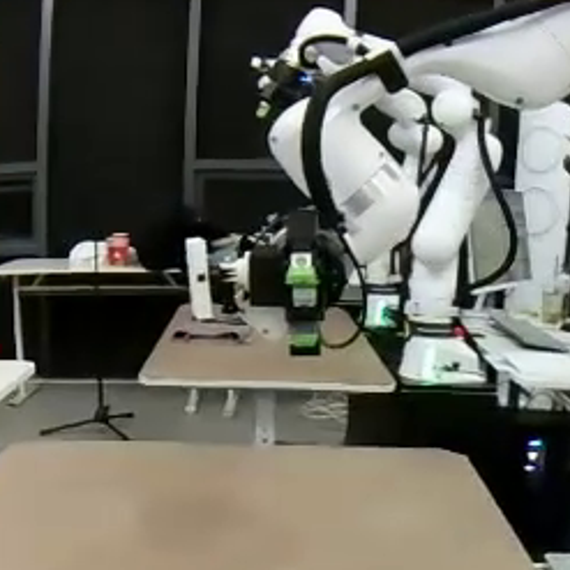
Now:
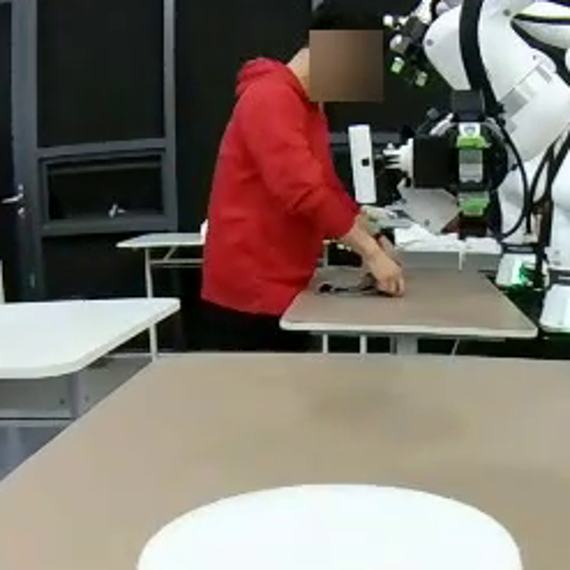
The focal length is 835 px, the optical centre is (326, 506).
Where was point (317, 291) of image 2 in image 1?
[176, 339]
